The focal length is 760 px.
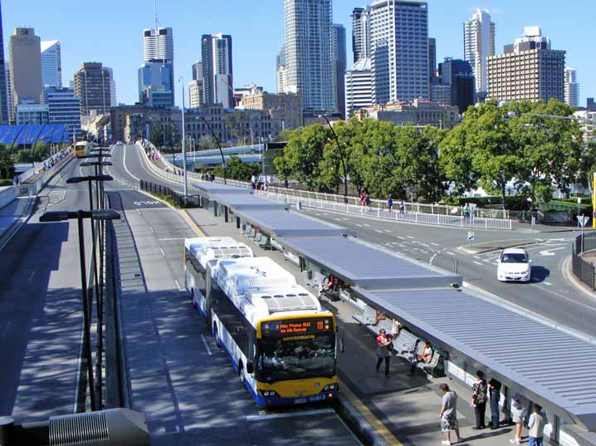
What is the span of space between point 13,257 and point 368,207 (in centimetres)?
2923

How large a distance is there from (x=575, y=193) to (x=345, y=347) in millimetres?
61929

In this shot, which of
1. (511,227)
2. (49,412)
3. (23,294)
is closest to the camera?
(49,412)

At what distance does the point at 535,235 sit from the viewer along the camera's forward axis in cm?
4900

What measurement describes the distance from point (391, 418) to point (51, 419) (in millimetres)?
11799

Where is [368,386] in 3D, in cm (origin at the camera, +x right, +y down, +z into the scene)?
(183, 422, 1948)

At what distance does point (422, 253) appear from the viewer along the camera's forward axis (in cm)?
4159

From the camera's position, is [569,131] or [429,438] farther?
[569,131]

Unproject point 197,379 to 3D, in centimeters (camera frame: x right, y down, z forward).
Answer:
(-276, 427, 2067)

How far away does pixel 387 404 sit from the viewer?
59.5 feet

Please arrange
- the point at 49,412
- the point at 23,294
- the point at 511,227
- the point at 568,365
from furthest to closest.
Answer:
the point at 511,227
the point at 23,294
the point at 49,412
the point at 568,365

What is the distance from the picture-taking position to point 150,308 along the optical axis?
29.3 m

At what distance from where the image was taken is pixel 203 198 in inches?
2591

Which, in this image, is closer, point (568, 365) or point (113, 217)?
point (568, 365)

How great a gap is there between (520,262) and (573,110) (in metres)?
27.9

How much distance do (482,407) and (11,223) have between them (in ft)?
152

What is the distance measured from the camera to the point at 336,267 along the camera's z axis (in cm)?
2428

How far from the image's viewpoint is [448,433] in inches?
610

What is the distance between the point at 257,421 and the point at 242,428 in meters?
0.50

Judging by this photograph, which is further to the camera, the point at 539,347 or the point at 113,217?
the point at 113,217

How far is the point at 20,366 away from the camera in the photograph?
22.1 m

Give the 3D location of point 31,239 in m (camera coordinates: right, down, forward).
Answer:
(-17.09, 1.06, 48.41)

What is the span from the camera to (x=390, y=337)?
21156 mm
